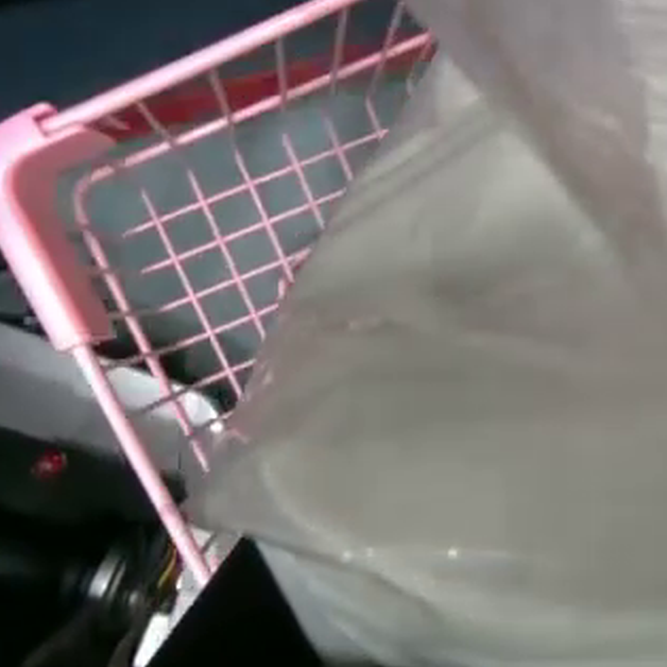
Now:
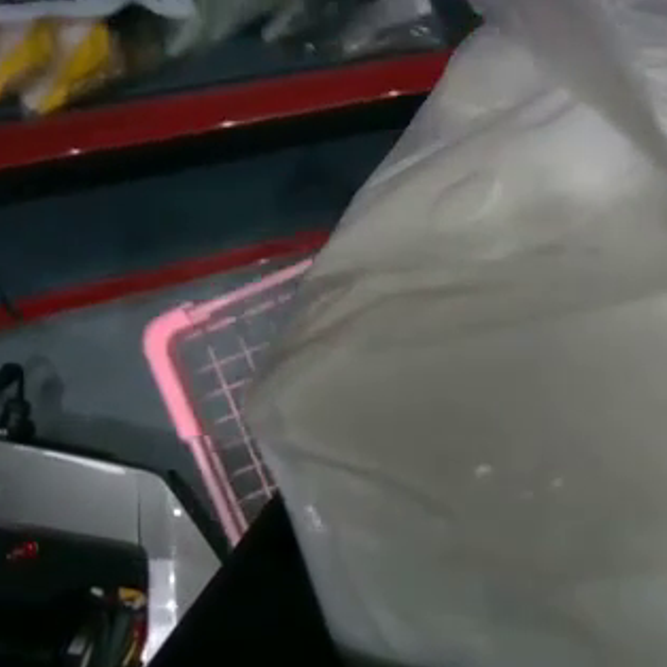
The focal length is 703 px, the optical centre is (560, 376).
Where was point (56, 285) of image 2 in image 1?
hidden
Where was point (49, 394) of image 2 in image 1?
hidden
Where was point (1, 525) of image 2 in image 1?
[27, 431]
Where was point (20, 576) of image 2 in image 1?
[48, 489]
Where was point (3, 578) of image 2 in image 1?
[30, 491]
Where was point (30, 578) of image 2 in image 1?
[59, 491]
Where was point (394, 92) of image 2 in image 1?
out of view
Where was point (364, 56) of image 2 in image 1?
out of view
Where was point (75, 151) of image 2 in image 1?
out of view
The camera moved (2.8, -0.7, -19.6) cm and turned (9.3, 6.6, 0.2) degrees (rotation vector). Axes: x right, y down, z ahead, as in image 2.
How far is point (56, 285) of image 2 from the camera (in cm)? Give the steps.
In image 1: hidden, so can't triangulate
Depth by eye ≈ 96.4 cm
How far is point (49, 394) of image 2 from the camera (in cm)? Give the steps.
In image 1: hidden, so can't triangulate
Depth by eye ≈ 98.8 cm
